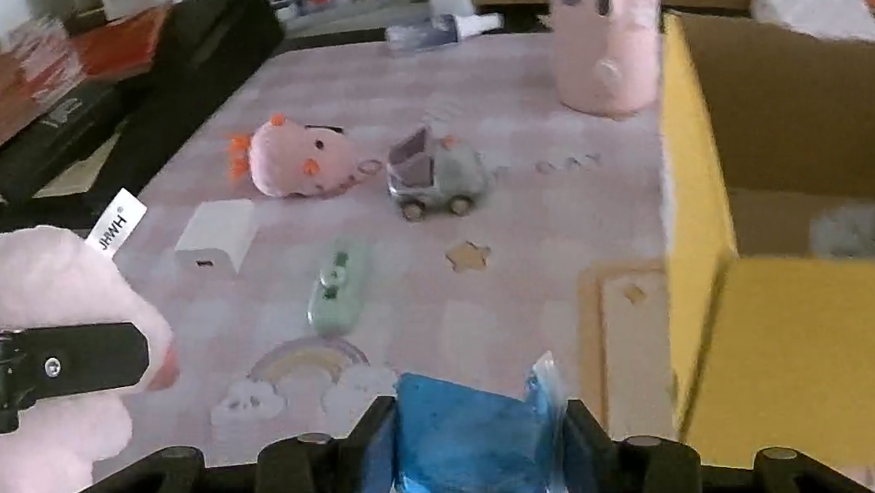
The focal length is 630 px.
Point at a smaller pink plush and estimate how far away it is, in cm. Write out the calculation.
Position in the image: (291, 161)
Endpoints: (294, 123), (294, 195)
Size in the image = 195 - 123 = 72 px
True size ~ 4.9 cm
Depth = focal length * true size / size in the image = 630 * 4.9 / 72 = 42.9 cm
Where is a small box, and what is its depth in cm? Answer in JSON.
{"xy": [222, 228], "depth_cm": 36.4}
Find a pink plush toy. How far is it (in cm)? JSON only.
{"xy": [37, 293], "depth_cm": 13.2}
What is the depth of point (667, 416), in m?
0.26
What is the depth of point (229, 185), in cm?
44.8
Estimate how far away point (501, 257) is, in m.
0.35
